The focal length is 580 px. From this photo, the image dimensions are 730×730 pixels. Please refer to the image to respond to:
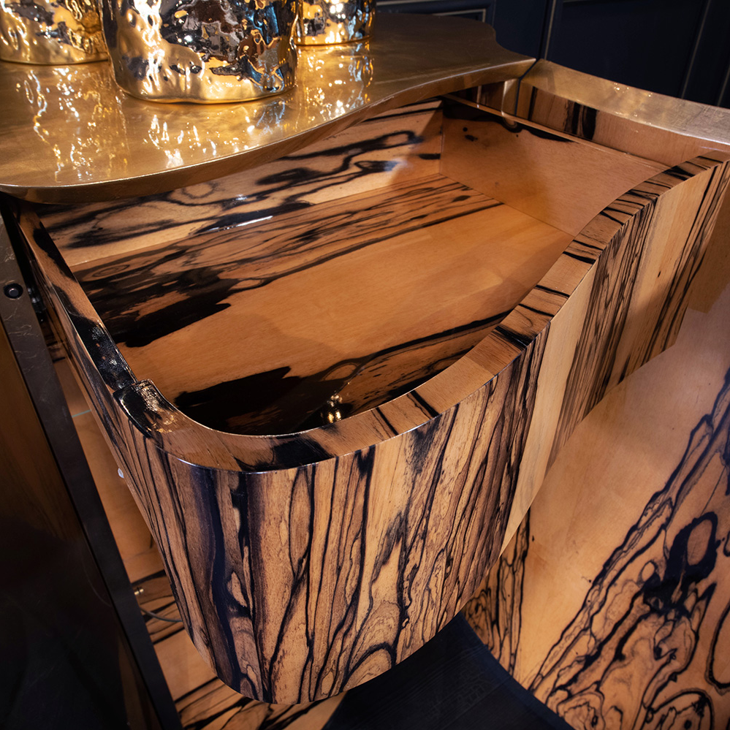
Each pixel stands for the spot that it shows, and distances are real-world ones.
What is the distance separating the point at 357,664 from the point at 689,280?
37cm

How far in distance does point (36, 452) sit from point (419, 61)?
402mm

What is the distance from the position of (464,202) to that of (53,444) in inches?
15.8

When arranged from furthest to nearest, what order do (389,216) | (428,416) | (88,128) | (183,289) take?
(389,216) → (183,289) → (88,128) → (428,416)

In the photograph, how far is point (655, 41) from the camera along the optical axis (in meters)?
1.62

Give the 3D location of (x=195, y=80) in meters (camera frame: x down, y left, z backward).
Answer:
(-0.16, 0.10, -0.33)

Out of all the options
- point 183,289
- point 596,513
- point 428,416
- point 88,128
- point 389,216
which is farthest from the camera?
point 596,513

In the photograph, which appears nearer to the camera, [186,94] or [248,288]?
[186,94]

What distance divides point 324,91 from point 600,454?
43 cm

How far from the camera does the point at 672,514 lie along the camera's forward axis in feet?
1.80

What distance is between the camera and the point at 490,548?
335 millimetres

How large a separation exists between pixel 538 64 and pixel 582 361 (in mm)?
300

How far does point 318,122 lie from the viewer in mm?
341

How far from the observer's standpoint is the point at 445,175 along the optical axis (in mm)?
593

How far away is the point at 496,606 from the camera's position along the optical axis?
724 mm

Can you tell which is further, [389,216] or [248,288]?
[389,216]

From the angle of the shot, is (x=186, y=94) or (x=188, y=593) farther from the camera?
(x=186, y=94)

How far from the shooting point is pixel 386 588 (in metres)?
0.28

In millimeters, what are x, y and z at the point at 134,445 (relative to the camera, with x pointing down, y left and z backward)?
(32, 92, -233)

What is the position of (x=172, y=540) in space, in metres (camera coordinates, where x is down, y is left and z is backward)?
(0.08, 0.08, -0.25)

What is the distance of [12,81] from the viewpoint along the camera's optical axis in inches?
14.6

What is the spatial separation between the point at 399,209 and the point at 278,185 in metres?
0.11

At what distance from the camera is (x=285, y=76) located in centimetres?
37
